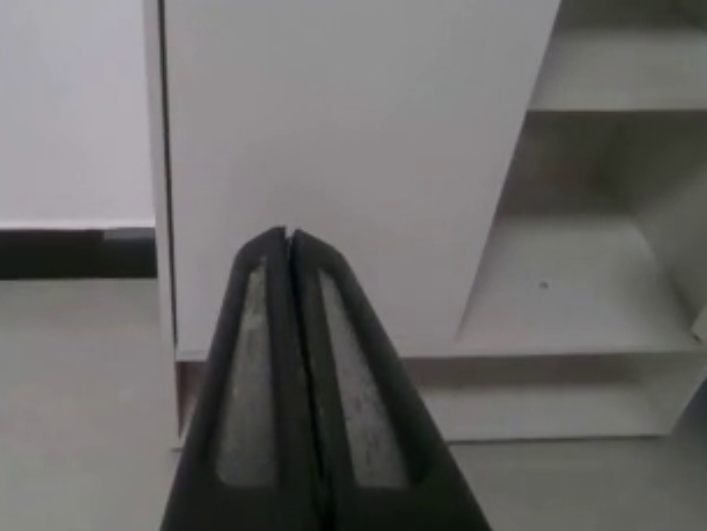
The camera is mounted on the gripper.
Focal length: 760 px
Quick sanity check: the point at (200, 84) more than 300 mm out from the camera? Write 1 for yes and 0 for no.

1

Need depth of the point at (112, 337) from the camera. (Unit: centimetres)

Around 87.1 cm

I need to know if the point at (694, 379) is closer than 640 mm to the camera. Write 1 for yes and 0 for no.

0

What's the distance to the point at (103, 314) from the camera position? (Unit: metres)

Around 0.894 m

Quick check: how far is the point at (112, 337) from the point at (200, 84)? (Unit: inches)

Around 17.9 in

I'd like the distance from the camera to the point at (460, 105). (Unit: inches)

Around 22.4 in

